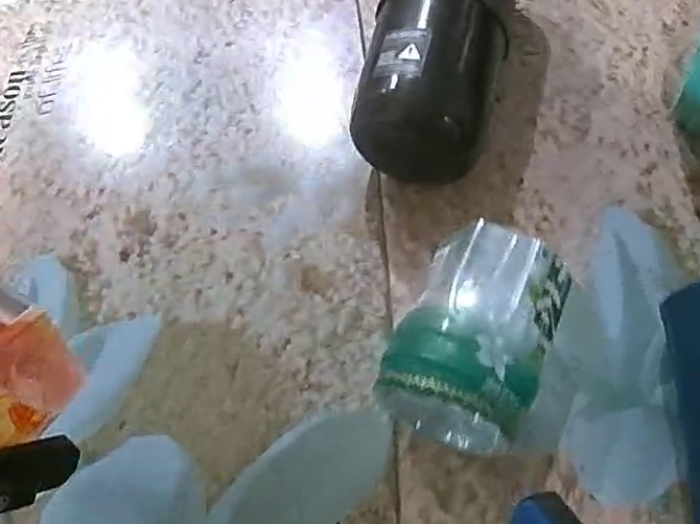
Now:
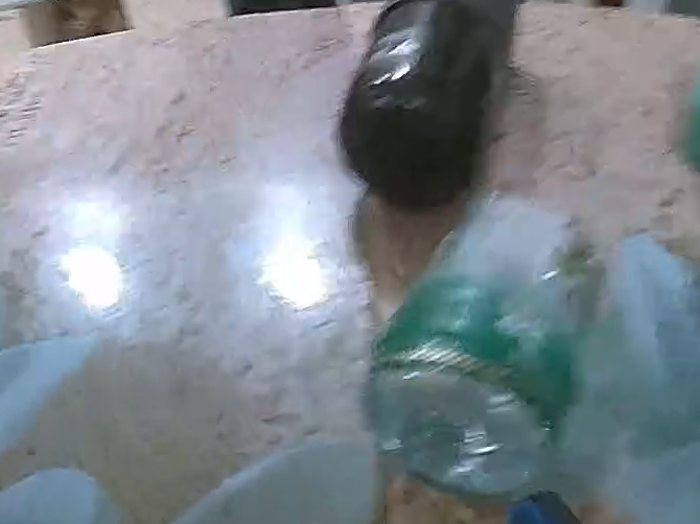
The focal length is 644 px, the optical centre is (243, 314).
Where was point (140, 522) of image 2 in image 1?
[215, 476]
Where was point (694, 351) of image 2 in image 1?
[651, 326]
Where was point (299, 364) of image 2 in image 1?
[326, 339]
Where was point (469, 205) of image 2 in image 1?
[468, 183]
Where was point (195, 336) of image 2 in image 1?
[242, 315]
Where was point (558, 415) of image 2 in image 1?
[516, 419]
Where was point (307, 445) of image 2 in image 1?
[336, 409]
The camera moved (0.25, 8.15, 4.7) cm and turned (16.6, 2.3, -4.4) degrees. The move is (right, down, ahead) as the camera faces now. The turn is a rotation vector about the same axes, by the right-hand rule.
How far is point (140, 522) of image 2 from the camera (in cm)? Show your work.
Match in image 1: (215, 476)
Lens distortion: too large to triangulate
Depth ~ 20.7 cm
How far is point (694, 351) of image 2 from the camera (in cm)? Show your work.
Match in image 1: (651, 326)
Lens distortion: too large to triangulate
Depth ~ 21.1 cm
